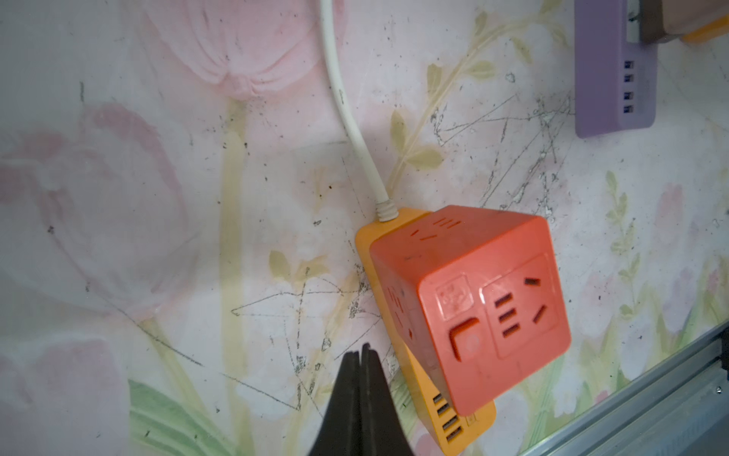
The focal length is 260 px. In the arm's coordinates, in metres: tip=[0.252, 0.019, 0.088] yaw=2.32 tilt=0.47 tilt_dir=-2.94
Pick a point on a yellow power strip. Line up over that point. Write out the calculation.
Yellow power strip: pixel (454, 431)
Where the gripper would land: (329, 294)
Error right in the image: about 0.081 m
Error up in the image: about -0.089 m
Image right, in the arm's axes = (cos(yaw), sin(yaw)) = (cos(2.32), sin(2.32)) = (-0.681, 0.732)
Image up, in the arm's axes = (-sin(yaw), cos(yaw)) = (-0.732, -0.681)
Move = error right * image right + error up * image up = 0.081 * (-0.681, 0.732) + (-0.089) * (-0.732, -0.681) = (0.010, 0.120) m
Goal = tip + move = (0.252, 0.019) + (0.010, 0.120) = (0.262, 0.139) m
Distance to move = sqrt(0.010^2 + 0.120^2) = 0.120 m
Lined up already (within 0.02 m)? 0.120 >= 0.02, so no
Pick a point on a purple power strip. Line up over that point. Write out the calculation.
Purple power strip: pixel (616, 65)
Where the gripper would land: (329, 294)
Error right in the image: about 0.222 m
Error up in the image: about 0.155 m
Image right, in the arm's axes = (cos(yaw), sin(yaw)) = (cos(2.32), sin(2.32)) = (-0.681, 0.732)
Image up, in the arm's axes = (-sin(yaw), cos(yaw)) = (-0.732, -0.681)
Move = error right * image right + error up * image up = 0.222 * (-0.681, 0.732) + 0.155 * (-0.732, -0.681) = (-0.265, 0.057) m
Goal = tip + move = (0.252, 0.019) + (-0.265, 0.057) = (-0.013, 0.076) m
Distance to move = sqrt((-0.265)^2 + 0.057^2) = 0.271 m
Lined up already (within 0.02 m)? 0.271 >= 0.02, so no
